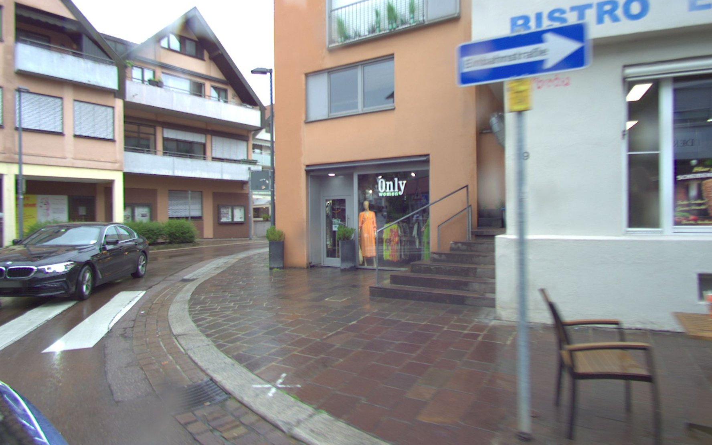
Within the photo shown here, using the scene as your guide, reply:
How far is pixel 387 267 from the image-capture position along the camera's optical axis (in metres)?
10.6

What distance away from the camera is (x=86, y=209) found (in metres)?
20.8

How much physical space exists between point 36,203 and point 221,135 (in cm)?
1060

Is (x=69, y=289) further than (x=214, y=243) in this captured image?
No

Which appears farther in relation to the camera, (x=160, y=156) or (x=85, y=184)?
(x=160, y=156)

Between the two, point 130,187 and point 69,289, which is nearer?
point 69,289

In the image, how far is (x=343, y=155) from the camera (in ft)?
35.9

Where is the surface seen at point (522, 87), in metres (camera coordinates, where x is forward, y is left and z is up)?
(2.58, -1.07, 0.85)

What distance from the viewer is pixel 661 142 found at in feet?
15.9

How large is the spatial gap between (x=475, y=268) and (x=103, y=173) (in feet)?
59.3

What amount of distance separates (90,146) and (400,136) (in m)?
15.2

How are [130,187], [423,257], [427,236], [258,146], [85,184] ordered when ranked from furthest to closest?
[258,146]
[130,187]
[85,184]
[423,257]
[427,236]

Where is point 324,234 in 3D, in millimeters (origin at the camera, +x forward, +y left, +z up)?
(12123, 969, -364)

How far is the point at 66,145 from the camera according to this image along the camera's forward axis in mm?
17001

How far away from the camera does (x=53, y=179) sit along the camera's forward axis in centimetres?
1750

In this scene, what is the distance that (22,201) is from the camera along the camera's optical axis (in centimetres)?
1487

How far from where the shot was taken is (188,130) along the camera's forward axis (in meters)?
24.0

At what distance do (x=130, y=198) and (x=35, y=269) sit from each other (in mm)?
15878

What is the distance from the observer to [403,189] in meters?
10.3

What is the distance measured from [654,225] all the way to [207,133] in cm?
2450

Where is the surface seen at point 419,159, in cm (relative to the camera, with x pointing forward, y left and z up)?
(988, -155, 151)

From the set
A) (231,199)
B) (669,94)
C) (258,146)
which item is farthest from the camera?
(258,146)

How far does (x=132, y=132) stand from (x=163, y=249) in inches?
376
